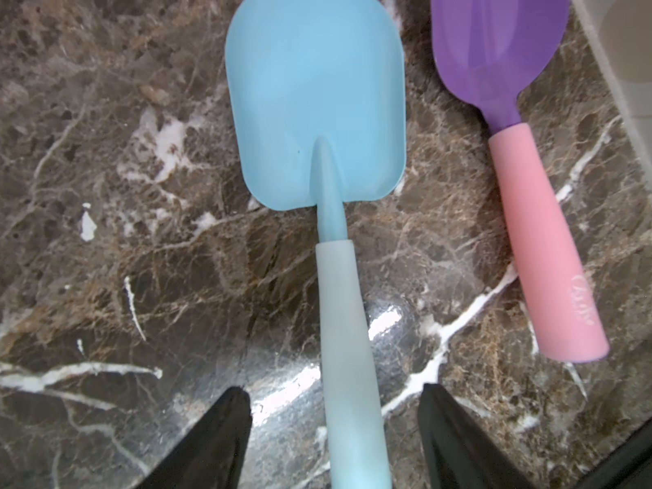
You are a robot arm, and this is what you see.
(1) How far must I translate sideways so my jaws align with the pink handle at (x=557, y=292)?
Solution: Right: 0.096 m
(2) Before grasping the purple shovel at (x=495, y=39), what lateral and vertical alignment move is needed?
Solution: Right: 0.076 m, up: 0.111 m
(3) Give me the fingertip distance to the light blue shovel at (x=313, y=55).
Solution: Around 0.121 m
(4) From the tips of the fingers, how far forward along the approach axis is the pink handle?
Solution: Around 0.036 m
(5) How far ahead of the fingertips, in the direction they point, is the purple shovel at (x=495, y=39)?
Solution: Around 0.096 m
(6) wrist view, fingers at the pink handle, up or down?
Solution: Up
